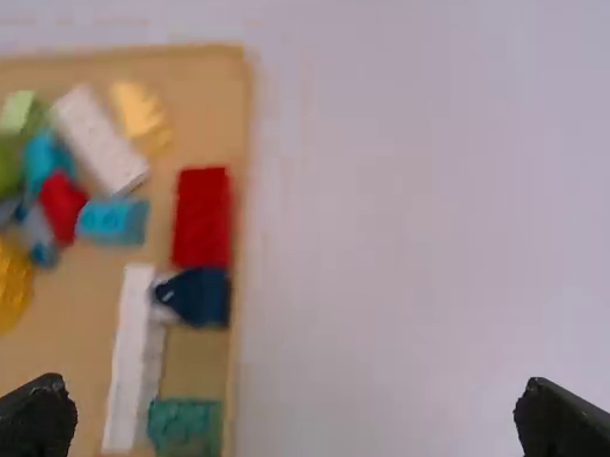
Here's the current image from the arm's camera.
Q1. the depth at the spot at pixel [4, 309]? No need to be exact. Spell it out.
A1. Twenty-seven centimetres.

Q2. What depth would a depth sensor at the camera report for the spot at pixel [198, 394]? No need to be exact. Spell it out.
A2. Twenty-six centimetres.

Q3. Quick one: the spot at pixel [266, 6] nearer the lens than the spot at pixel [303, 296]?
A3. No.

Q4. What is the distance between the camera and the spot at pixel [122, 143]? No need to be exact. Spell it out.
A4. Thirty-one centimetres.

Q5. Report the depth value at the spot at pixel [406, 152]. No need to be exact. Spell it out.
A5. Thirty-one centimetres.

